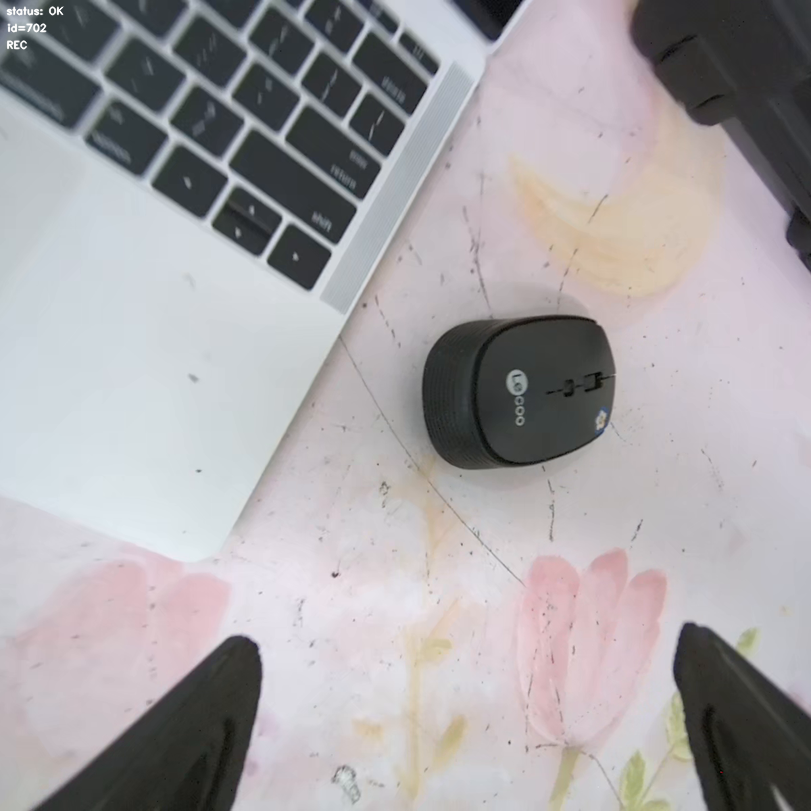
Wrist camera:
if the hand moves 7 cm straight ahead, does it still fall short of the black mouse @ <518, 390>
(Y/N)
Y
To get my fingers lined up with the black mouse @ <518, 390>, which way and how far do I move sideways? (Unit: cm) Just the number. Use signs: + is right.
2.0
